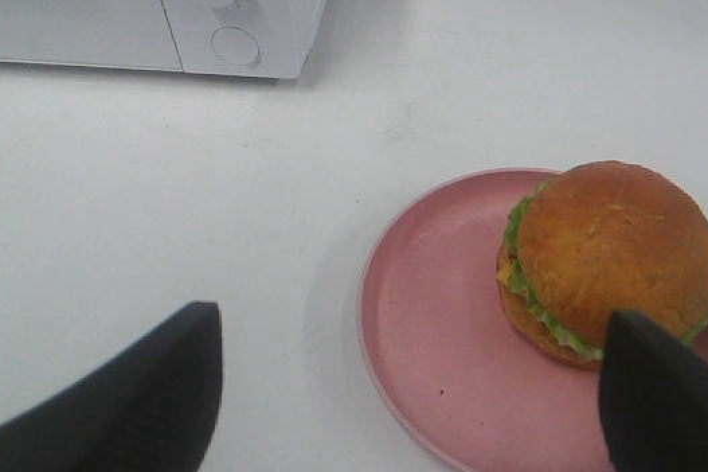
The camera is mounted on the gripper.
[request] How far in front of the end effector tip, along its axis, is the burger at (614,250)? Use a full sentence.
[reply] The forward distance from the fingertips along the approach axis to the burger at (614,250) is 7 inches.
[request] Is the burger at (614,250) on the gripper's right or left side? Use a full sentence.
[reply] Relative to the end effector, the burger at (614,250) falls on the right.
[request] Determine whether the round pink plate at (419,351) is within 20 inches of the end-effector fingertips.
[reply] Yes.
